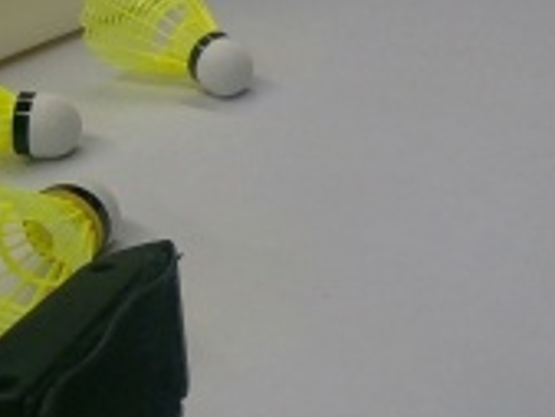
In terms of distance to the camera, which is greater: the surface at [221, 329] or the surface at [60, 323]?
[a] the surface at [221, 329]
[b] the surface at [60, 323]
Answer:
[a] the surface at [221, 329]
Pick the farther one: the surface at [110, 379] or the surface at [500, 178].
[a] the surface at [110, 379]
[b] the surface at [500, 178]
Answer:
[b] the surface at [500, 178]
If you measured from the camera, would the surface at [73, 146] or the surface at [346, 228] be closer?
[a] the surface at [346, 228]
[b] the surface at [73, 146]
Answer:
[a] the surface at [346, 228]
